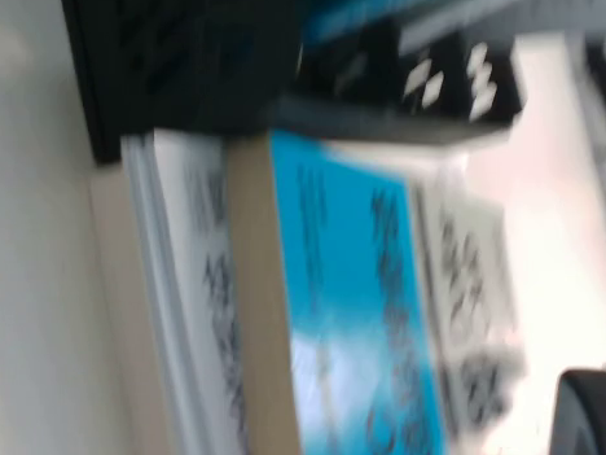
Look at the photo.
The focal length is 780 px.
Q1. I'd like the distance from the camera to point 412,333.
1: 35.2cm
2: 55.8cm
A1. 1

Q2. Camera-to-point 18,141 range?
1: 29.6cm
2: 55.9cm
A2. 1

Q3. What distance separates point 198,148 from the camera?
1: 29.8cm
2: 45.8cm
A3. 1

Q4. Camera-to-point 320,287 range?
1: 17.0cm
2: 30.2cm
A4. 2

Q5. How far is point 117,68 from me, looking through this camera?
1: 31.2cm
2: 16.5cm
A5. 1

Q6. Depth estimate for point 189,144, please.
1: 62.5cm
2: 29.4cm
A6. 2

Q7. What's the 3D distance point 198,148 to point 117,68?
1: 8.3cm
2: 5.0cm
A7. 2

Q8. the camera and point 144,394 more than 20cm apart?
1: No
2: Yes
A8. 2

